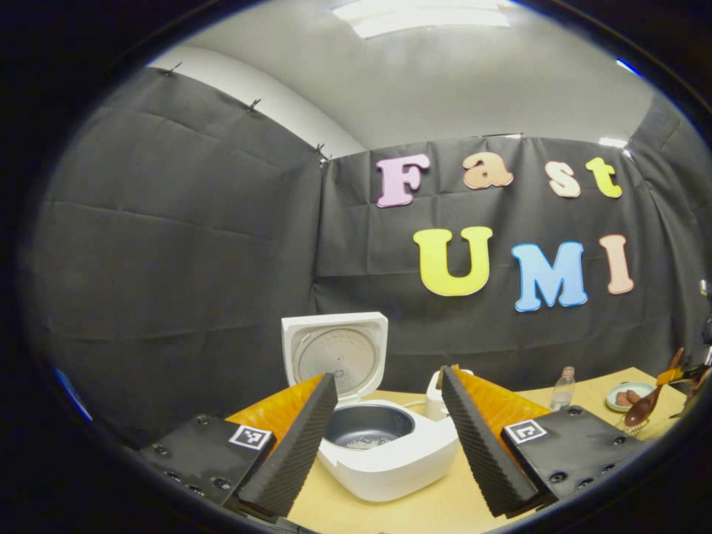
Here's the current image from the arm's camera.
From the viewpoint of this photo, the spot at pixel (380, 299) is 41 in away.
The real-world distance between the spot at pixel (380, 299) and the spot at pixel (437, 185) is approximately 28 in.
The range from the camera to the spot at pixel (520, 296) is 31 in.
The camera sees the spot at pixel (334, 236) at a depth of 50 in.
As far as I can tell, the spot at pixel (328, 235) is 51 in from the camera.
